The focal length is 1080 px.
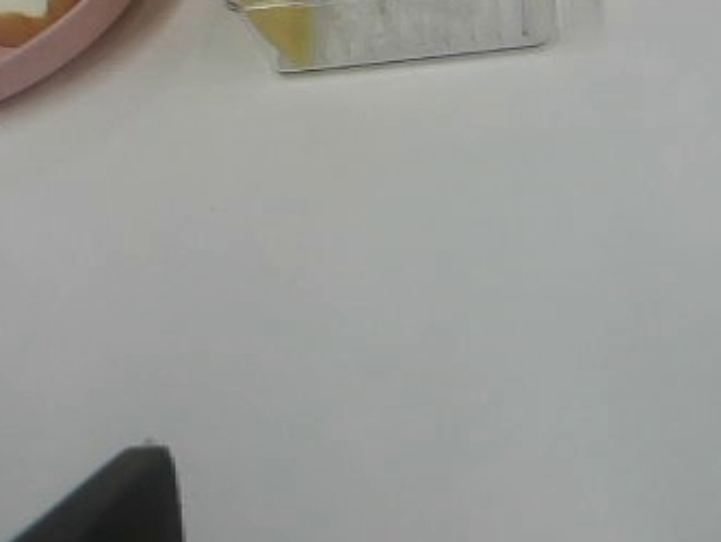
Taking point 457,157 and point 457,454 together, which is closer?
point 457,454

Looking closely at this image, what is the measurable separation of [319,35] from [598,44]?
11.2cm

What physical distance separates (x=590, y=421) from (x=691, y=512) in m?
0.04

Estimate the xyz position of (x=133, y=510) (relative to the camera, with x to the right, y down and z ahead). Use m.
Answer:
(-0.021, 0.023, 0.107)

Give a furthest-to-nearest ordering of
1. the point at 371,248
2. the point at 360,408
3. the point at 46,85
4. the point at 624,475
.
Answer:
the point at 46,85 > the point at 371,248 > the point at 360,408 > the point at 624,475

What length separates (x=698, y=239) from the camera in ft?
1.20

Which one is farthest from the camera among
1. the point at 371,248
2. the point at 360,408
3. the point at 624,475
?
the point at 371,248

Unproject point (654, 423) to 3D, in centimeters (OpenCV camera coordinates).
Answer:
(9.2, 4.8, 33.5)

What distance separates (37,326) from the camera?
0.41 metres

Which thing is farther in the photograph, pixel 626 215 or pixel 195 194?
pixel 195 194

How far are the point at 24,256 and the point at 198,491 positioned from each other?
0.418 feet

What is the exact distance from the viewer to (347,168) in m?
0.42

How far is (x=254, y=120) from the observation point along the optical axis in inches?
17.42

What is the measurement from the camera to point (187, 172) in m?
0.44

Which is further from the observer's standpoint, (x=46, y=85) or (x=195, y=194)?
(x=46, y=85)

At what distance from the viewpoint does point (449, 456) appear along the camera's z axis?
34.5 cm

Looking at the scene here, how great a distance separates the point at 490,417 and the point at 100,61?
24.4cm

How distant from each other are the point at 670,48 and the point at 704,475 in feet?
0.58

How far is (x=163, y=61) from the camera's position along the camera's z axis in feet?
1.55

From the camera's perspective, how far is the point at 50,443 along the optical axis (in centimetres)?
38.0

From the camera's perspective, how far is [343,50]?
1.441 feet

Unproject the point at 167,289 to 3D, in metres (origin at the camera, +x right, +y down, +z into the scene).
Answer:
(-0.070, 0.006, 0.405)

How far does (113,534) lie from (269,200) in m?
0.32
